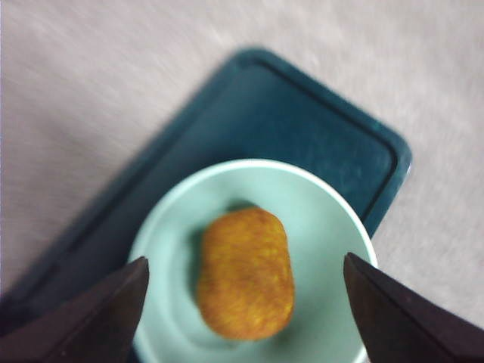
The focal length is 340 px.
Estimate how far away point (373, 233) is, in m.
0.240
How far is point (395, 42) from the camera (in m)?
0.304
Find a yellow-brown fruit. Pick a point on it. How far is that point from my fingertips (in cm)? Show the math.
Where the fingertips would meet: at (250, 264), depth ≈ 12.3 cm
Yellow-brown fruit: at (246, 274), depth ≈ 18.0 cm
Forward = object depth - fingertip depth = 18.0 - 12.3 = 5.7 cm
Right of the fingertips ≈ -0.2 cm
Down from the fingertips ≈ 1.9 cm
Distance = √(forward² + right² + down²) = √(5.7² + (-0.2)² + 1.9²) = 6.0 cm
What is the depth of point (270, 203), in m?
0.220
